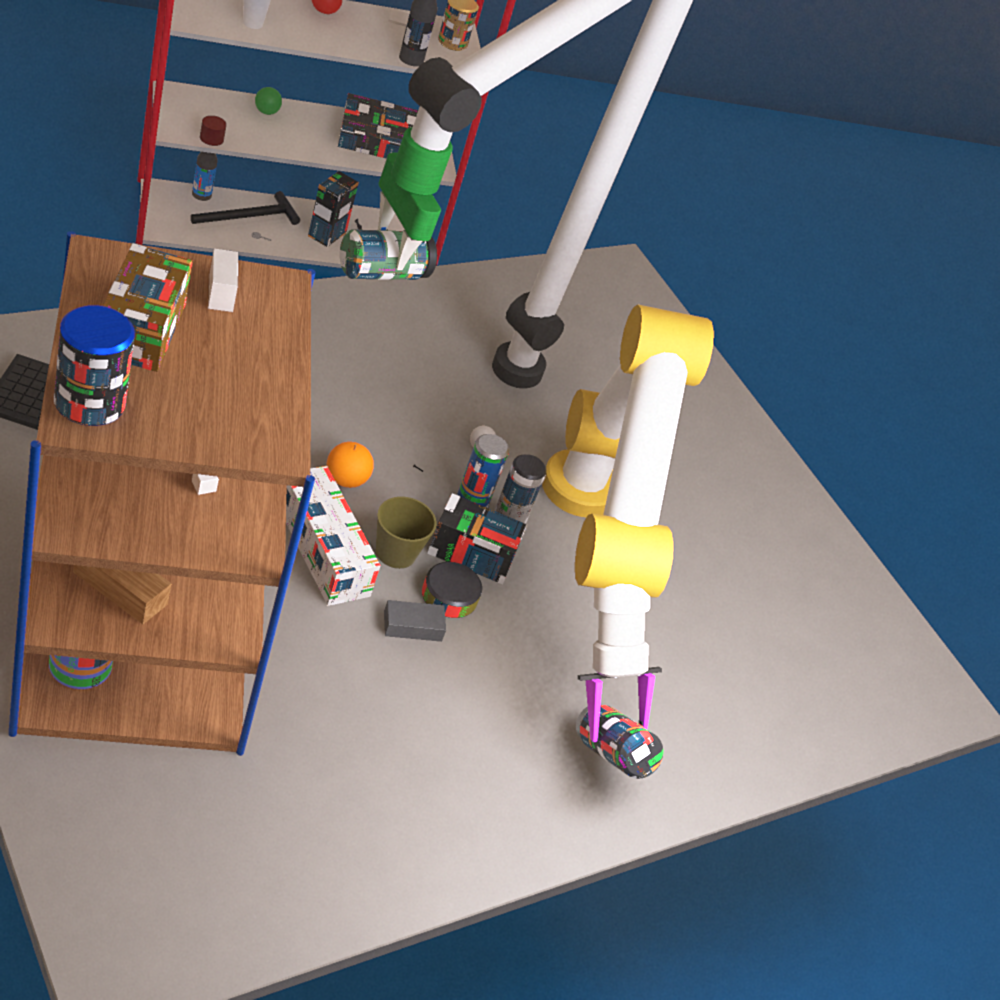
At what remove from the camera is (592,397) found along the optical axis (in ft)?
7.999

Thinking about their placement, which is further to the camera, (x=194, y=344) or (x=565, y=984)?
(x=565, y=984)

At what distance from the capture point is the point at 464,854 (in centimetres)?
205.2

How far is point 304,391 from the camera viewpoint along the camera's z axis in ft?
5.895

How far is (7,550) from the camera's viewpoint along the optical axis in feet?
7.196

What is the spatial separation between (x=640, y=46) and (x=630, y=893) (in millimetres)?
1583

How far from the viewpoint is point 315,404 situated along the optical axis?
255.3 centimetres

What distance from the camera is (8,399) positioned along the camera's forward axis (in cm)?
236.6

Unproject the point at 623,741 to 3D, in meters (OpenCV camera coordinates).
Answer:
(0.161, 0.314, 2.067)

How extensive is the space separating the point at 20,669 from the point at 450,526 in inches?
27.10

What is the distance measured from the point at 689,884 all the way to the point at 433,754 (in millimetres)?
1112

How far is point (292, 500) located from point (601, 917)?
113.1cm

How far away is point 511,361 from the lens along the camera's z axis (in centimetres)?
269.9

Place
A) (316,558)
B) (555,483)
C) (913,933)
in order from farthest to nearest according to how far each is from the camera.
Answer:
(913,933) > (555,483) > (316,558)

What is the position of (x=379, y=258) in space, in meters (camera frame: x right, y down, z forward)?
(-0.170, -0.341, 2.245)

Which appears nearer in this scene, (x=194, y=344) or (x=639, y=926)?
(x=194, y=344)

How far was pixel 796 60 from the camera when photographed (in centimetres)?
512.5
